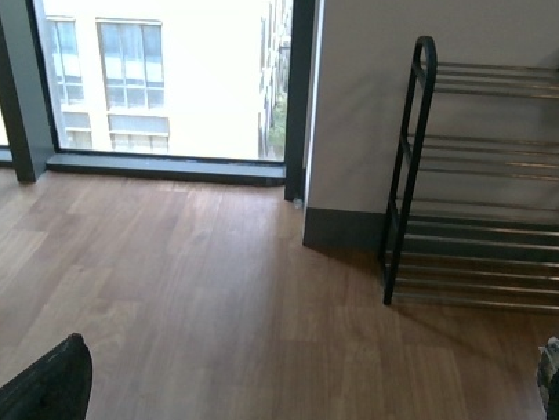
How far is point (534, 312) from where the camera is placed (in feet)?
3.528

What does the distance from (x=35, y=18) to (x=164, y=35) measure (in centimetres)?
37.5

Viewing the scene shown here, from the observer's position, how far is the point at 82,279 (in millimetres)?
1181

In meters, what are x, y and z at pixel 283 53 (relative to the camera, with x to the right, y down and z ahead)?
(0.011, -0.462, 1.657)

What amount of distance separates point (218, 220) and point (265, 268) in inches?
9.80

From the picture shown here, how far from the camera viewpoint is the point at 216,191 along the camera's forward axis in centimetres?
154.8

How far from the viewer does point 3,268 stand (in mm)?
1220

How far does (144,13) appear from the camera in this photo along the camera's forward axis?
65.28 inches

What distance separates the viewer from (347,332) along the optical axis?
3.367 feet

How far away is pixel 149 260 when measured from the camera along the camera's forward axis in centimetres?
124.4

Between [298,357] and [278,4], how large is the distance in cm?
104.5

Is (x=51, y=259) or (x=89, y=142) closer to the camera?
(x=51, y=259)

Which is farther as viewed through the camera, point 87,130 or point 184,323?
point 87,130

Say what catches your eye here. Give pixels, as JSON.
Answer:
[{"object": "whole shoe rack", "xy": [510, 151]}]

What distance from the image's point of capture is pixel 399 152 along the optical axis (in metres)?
1.208

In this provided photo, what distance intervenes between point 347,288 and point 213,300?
0.914 ft

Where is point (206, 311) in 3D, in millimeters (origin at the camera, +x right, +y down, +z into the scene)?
(-145, 201, 1082)

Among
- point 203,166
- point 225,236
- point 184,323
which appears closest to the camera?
point 184,323
